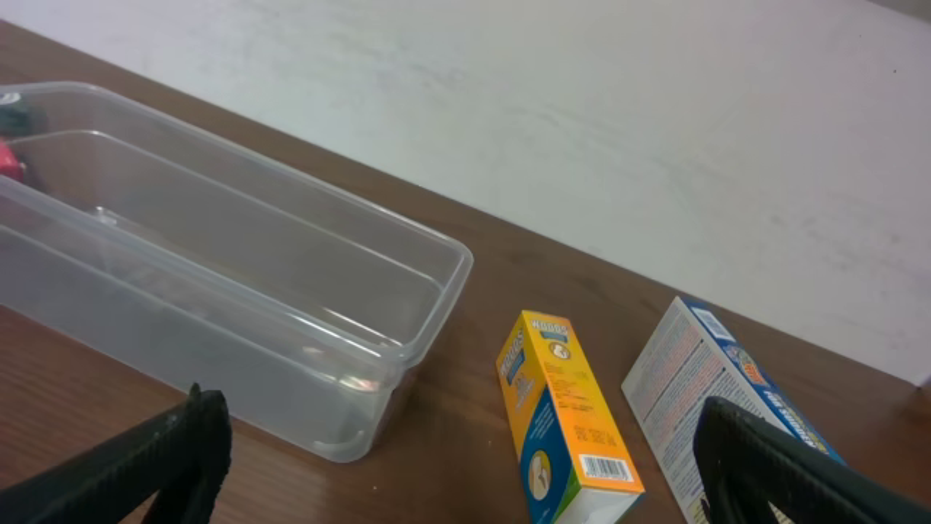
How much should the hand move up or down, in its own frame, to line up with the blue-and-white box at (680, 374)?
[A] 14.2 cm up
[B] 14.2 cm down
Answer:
[B]
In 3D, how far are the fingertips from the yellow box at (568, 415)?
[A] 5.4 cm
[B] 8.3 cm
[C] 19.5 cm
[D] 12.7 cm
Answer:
[C]
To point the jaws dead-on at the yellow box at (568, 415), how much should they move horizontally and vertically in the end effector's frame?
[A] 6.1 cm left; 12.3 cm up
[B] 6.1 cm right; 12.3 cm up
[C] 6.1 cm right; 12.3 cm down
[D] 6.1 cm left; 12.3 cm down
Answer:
[C]
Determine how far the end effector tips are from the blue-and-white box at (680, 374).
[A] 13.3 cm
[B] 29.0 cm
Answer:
[B]
